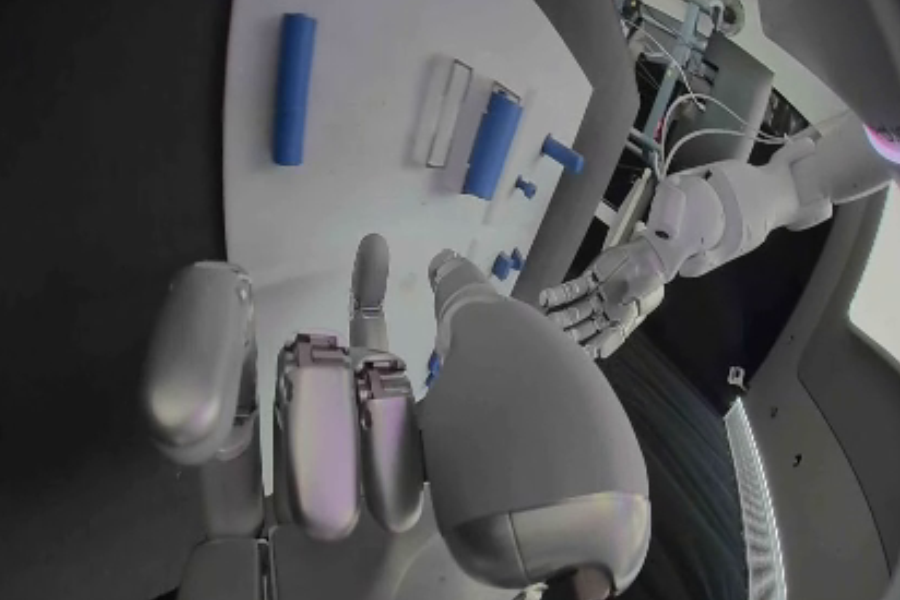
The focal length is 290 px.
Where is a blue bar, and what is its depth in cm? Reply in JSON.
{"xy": [298, 81], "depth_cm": 9.3}
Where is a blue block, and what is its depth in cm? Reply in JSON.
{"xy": [494, 142], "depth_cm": 17.9}
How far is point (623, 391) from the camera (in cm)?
165.3
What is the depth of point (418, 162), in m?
0.18
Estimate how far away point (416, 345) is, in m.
0.29
